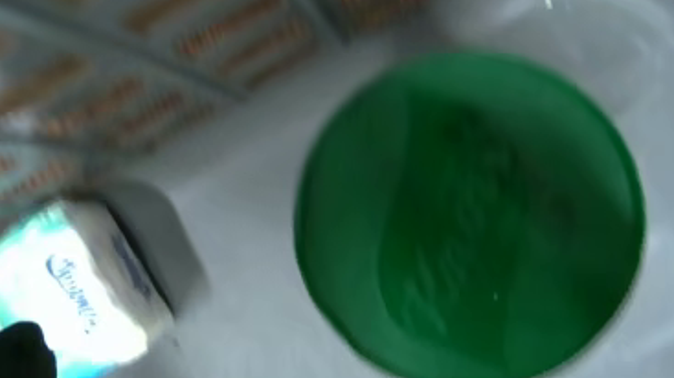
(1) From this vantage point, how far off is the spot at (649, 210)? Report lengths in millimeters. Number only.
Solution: 188
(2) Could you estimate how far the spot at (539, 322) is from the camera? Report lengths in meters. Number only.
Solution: 0.112
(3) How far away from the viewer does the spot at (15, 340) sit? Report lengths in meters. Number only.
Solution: 0.087
